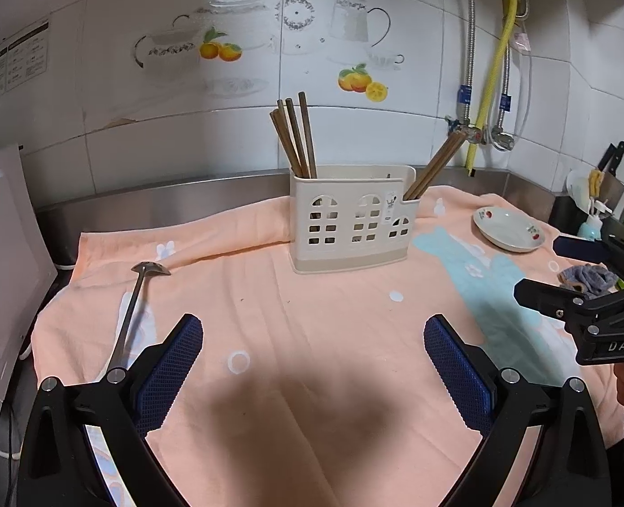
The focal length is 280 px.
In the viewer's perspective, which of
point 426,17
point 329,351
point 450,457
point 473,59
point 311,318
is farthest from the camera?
point 473,59

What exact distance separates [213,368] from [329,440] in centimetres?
13.6

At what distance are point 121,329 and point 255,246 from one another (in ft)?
0.80

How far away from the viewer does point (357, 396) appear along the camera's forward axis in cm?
23.9

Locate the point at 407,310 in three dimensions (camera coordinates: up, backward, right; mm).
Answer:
(-75, -342, 124)

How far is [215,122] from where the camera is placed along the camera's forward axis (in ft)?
1.23

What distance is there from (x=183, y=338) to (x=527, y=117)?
83.2 centimetres

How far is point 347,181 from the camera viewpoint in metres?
0.33

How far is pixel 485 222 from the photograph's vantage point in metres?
0.55

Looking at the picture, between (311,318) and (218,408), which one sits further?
(311,318)

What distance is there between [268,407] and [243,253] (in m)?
0.26

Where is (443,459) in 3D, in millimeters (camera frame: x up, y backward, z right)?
(-185, -174, 115)

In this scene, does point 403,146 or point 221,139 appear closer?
point 221,139

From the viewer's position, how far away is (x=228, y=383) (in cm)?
24.2

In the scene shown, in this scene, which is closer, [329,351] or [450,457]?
[450,457]

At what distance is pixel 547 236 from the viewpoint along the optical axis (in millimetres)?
454

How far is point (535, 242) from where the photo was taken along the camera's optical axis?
464 mm

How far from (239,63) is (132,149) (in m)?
0.21

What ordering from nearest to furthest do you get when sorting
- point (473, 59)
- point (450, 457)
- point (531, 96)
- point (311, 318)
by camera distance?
point (450, 457)
point (311, 318)
point (473, 59)
point (531, 96)

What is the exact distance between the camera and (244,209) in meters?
0.43

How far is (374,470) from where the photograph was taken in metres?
0.17

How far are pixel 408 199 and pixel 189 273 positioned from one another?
0.33m

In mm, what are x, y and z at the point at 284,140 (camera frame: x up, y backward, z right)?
(123, -283, -30)
